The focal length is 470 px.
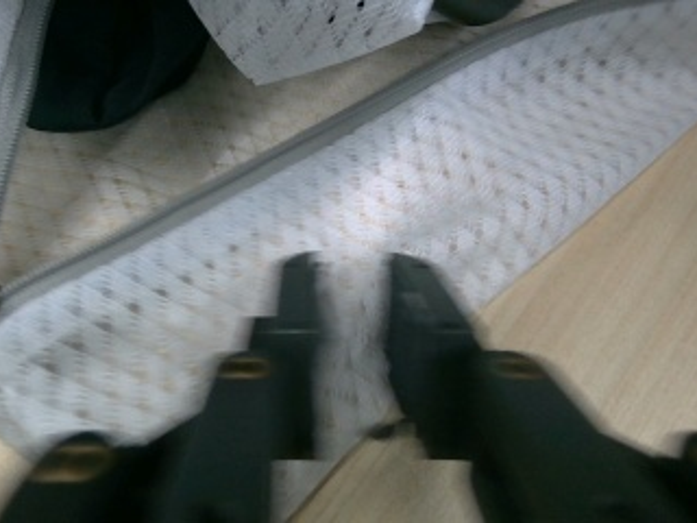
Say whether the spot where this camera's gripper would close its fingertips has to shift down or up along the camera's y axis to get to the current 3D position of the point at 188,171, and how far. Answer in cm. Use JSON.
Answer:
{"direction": "up", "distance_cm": 3.0}

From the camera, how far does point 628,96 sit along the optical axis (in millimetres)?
133

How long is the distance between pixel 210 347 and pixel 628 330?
0.107 metres

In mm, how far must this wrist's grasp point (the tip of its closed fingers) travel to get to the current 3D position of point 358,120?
42

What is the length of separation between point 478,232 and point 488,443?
2.18 inches

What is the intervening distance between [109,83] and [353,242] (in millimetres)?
86

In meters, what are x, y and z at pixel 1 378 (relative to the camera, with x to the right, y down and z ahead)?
(-0.063, 0.021, 0.081)

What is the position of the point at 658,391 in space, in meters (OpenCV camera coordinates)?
(0.078, 0.033, 0.124)

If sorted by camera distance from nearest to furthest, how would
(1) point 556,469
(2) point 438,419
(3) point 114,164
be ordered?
(1) point 556,469 → (2) point 438,419 → (3) point 114,164

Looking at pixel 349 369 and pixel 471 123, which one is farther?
pixel 471 123

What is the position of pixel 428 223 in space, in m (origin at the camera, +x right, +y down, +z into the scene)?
(0.017, -0.009, 0.107)

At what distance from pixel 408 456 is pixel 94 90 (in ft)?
0.404

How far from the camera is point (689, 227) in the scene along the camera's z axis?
140 millimetres

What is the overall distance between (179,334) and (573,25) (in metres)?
0.141

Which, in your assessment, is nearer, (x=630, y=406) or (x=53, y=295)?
(x=53, y=295)

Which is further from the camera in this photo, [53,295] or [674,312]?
[674,312]

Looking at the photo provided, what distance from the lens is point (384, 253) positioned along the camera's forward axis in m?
0.103

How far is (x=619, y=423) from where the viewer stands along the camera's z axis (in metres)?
0.120

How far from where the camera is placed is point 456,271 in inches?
4.07

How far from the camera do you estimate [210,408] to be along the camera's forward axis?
6.0 cm

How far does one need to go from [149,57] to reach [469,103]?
90mm

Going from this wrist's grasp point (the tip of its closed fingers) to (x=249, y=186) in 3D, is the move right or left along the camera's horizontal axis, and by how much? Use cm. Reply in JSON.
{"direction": "left", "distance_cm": 2.4}

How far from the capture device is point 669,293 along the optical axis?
0.133 m

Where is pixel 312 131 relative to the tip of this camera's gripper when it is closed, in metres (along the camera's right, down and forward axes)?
(-0.010, -0.039, 0.002)

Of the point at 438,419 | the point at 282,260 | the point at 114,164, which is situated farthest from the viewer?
the point at 114,164

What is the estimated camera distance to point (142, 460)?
0.195 feet

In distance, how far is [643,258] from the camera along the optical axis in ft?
0.444
